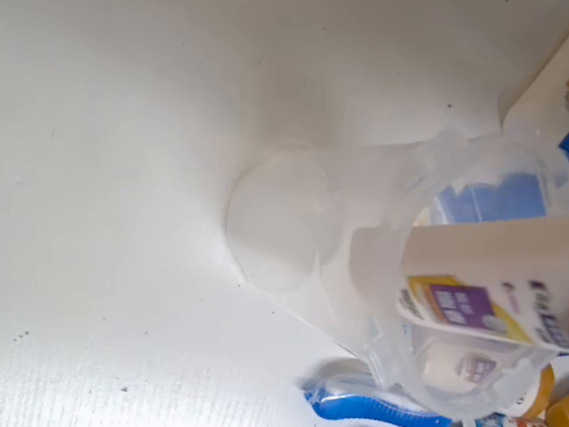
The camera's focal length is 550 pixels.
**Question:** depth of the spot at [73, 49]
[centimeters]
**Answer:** Approx. 23.6 cm.

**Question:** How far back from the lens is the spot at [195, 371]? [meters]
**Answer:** Approx. 0.271 m.

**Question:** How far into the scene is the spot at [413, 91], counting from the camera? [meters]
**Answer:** Approx. 0.316 m.

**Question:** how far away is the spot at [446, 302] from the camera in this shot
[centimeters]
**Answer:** Approx. 18.3 cm.

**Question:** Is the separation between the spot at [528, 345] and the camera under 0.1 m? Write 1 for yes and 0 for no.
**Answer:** 0

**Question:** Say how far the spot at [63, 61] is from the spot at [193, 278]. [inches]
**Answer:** Approx. 4.1 in.

